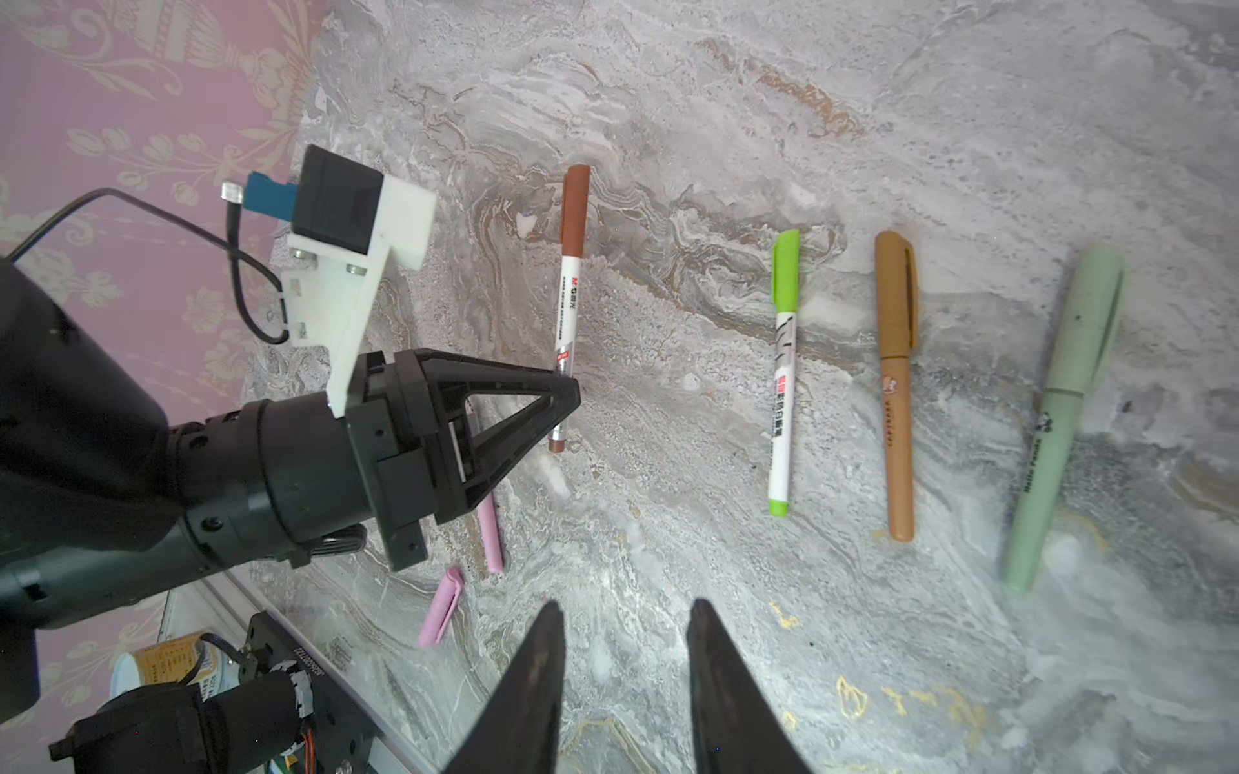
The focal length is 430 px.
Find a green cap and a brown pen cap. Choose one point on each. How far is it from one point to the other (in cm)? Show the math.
Green cap: pixel (785, 280), depth ≈ 23.2 cm
Brown pen cap: pixel (578, 173), depth ≈ 22.0 cm
Offset in the image plane ≈ 11.9 cm
Depth offset = 23.2 − 22.0 = 1.2 cm
Straight-line distance = √(offset in the image plane² + depth offset²) = √(11.9² + 1.2²) = 12.0 cm
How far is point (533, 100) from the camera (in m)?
0.342
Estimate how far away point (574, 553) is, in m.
0.289
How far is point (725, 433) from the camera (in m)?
0.249
